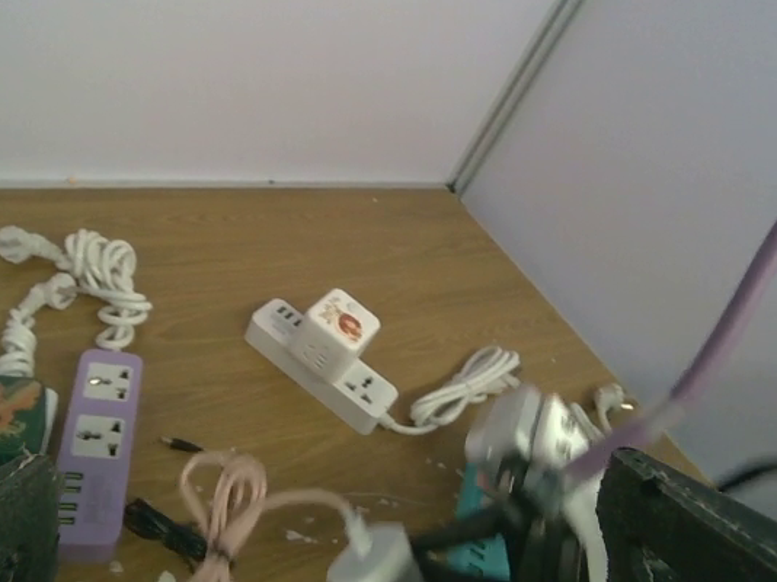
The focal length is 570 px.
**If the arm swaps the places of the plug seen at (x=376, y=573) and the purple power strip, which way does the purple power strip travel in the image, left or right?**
right

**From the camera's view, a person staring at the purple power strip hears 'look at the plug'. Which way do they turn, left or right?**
right

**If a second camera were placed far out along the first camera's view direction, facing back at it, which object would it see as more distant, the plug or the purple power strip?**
the plug

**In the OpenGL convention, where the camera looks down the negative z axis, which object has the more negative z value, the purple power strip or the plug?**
the purple power strip

